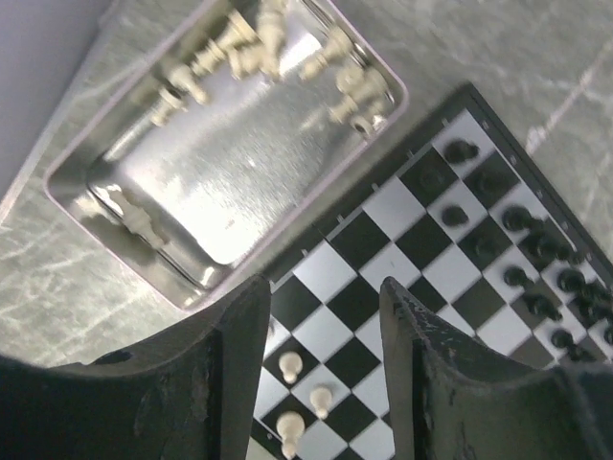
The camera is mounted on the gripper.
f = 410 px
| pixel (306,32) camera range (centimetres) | 27 |
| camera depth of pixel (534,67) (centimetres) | 28 |
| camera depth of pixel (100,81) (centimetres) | 28 |
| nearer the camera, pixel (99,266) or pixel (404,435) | pixel (404,435) |
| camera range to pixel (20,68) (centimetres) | 27 |
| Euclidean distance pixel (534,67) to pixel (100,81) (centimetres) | 30 |
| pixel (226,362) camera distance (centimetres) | 10 |
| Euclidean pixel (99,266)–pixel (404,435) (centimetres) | 26 |
